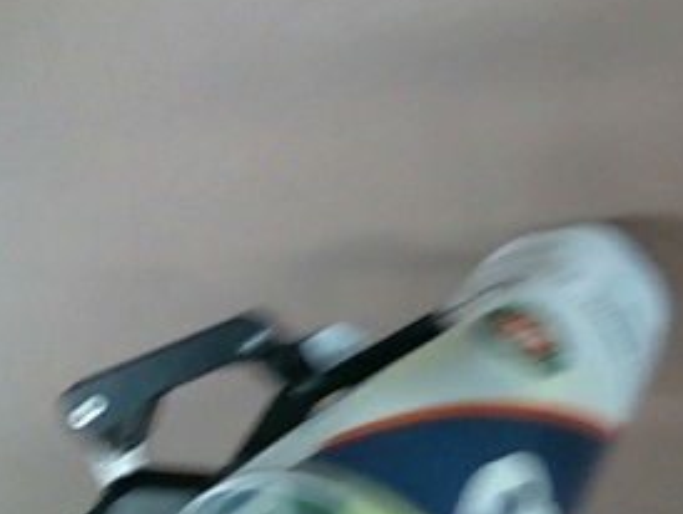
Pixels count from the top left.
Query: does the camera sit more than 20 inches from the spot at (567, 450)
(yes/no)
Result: No
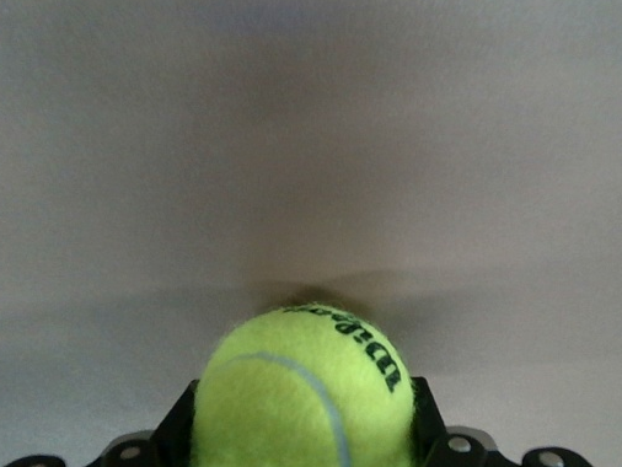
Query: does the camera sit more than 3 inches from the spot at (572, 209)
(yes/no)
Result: Yes
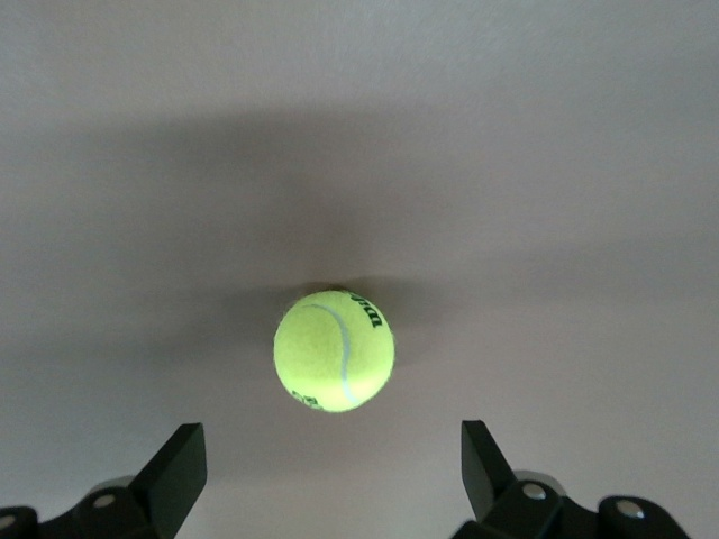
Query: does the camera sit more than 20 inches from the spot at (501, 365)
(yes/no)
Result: No
